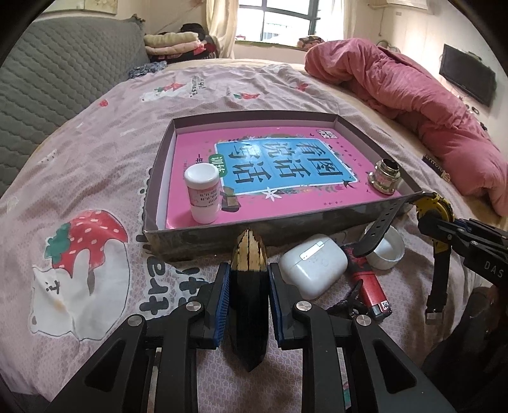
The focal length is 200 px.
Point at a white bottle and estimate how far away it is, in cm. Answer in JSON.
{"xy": [202, 178], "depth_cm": 13.7}
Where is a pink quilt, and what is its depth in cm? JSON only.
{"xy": [392, 84], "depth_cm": 44.7}
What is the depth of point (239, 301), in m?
0.104
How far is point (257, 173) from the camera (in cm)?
21.9
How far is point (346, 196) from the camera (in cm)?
20.0
